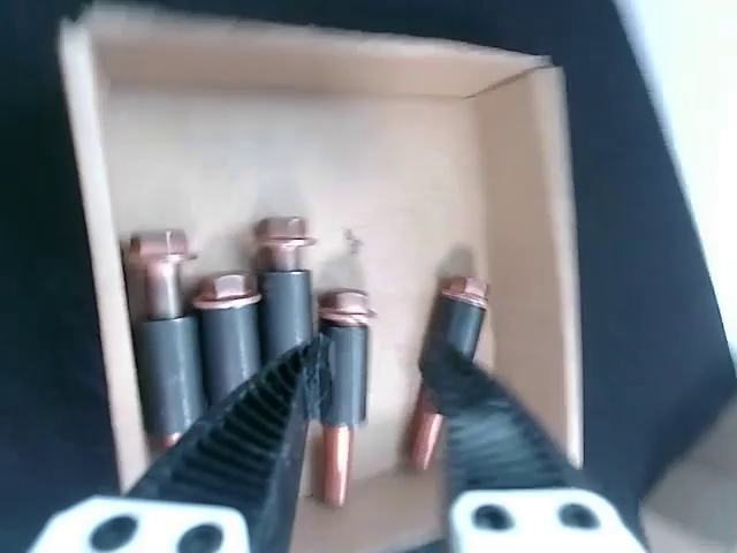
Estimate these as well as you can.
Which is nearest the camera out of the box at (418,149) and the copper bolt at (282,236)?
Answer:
copper bolt
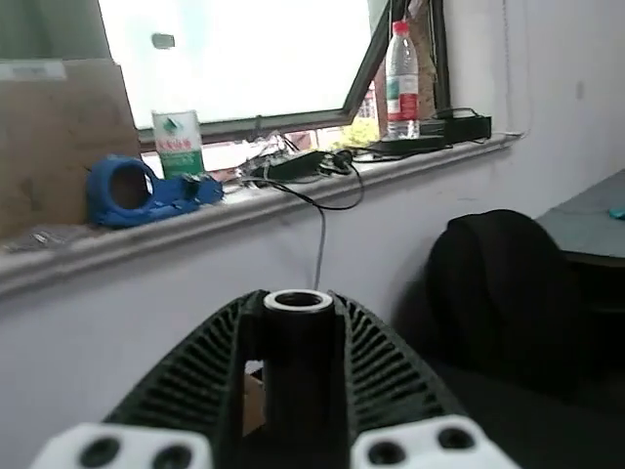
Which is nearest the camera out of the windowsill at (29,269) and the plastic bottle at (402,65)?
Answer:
windowsill
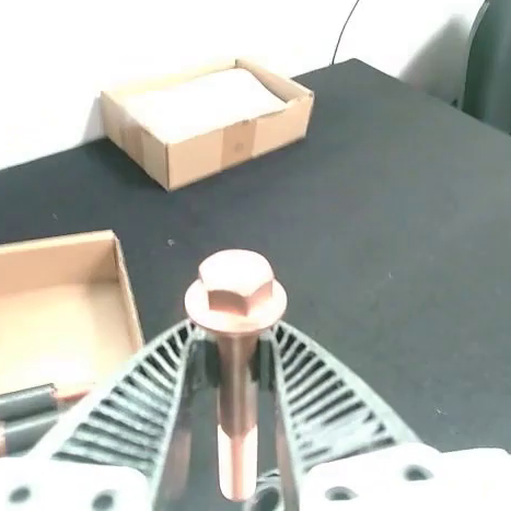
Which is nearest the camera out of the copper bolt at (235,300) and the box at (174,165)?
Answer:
copper bolt
